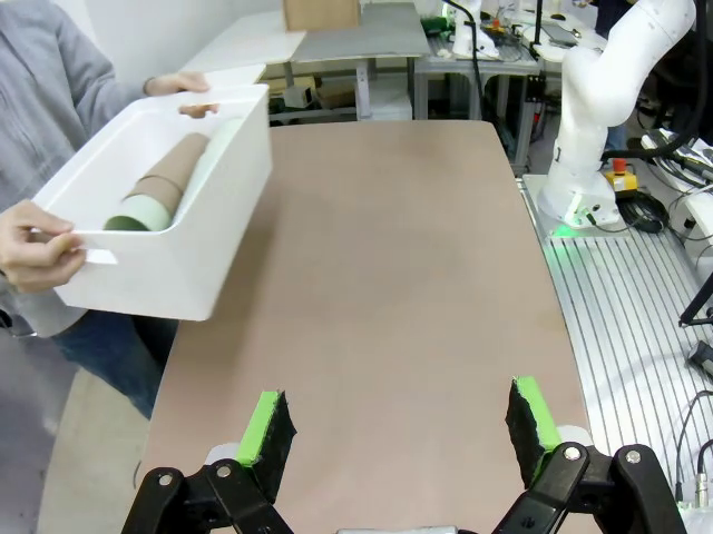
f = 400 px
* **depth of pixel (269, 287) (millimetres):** 651
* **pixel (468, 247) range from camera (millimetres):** 677
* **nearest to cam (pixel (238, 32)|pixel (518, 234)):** pixel (518, 234)
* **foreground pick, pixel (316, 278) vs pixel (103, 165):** pixel (103, 165)
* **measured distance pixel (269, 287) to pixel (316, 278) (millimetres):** 81
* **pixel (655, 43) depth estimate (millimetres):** 491
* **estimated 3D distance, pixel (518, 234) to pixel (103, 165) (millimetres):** 701
